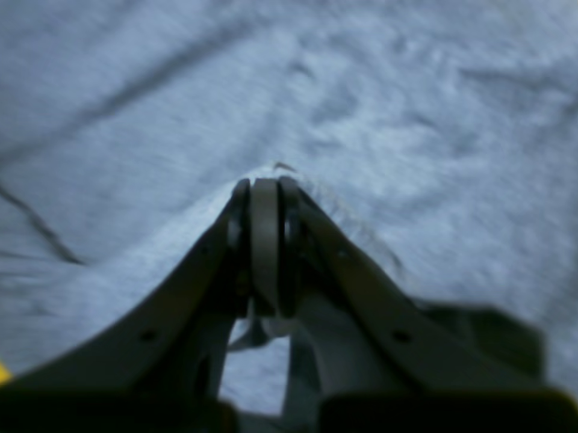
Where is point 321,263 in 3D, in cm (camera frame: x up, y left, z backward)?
(-1.2, -0.8, -8.4)

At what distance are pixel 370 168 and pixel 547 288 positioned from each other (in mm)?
91

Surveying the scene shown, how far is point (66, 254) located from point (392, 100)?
230mm

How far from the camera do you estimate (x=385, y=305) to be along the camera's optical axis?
67mm

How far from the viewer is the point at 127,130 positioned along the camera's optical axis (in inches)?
8.90

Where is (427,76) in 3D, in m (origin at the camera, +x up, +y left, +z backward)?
(0.073, -0.071, -0.174)

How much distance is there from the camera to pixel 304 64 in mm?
193

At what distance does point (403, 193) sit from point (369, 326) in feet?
0.39

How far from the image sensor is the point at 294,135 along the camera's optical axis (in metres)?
0.19

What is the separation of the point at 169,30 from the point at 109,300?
0.19 m

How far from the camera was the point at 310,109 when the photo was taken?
18.7 cm

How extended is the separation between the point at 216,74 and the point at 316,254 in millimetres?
173

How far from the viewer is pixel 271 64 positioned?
204 millimetres

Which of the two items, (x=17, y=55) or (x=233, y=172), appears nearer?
(x=233, y=172)

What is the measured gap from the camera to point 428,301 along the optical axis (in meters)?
0.15

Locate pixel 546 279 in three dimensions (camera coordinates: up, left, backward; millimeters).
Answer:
(-26, -107, -143)

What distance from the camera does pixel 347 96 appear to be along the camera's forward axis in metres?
0.18

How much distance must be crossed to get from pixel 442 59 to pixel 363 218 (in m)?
0.09

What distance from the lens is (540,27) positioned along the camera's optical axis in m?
0.16

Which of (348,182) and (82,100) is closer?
(348,182)
